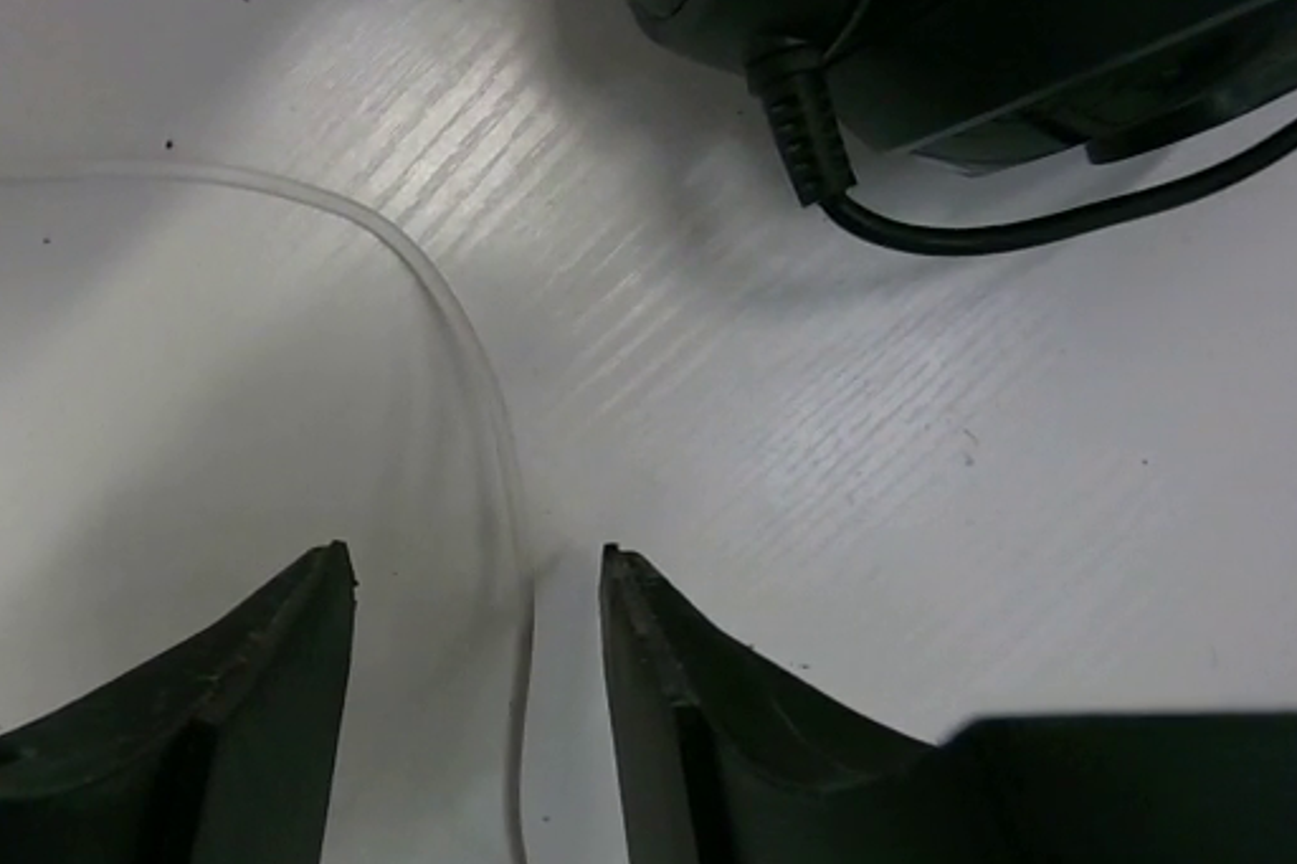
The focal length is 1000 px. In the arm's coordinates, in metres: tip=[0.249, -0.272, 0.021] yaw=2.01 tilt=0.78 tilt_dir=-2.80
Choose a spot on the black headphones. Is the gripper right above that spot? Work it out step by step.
Black headphones: pixel (996, 3)
Spot straight below the gripper: (468, 550)
Gap right in the picture ≈ 0.053 m
Gap up in the picture ≈ 0.069 m
Picture right, in the arm's axes = (cos(yaw), sin(yaw)) = (cos(2.01), sin(2.01)) = (-0.425, 0.905)
Picture up, in the arm's axes = (-sin(yaw), cos(yaw)) = (-0.905, -0.425)
Move = gap right × picture right + gap up × picture up = 0.053 × (-0.425, 0.905) + 0.069 × (-0.905, -0.425) = (-0.085, 0.019) m
New position = tip + move = (0.249, -0.272) + (-0.085, 0.019) = (0.164, -0.253) m
Length of the move = √((-0.085)² + 0.019²) = 0.087 m
Lined up (within 0.02 m)? 0.087 ≥ 0.02, so no
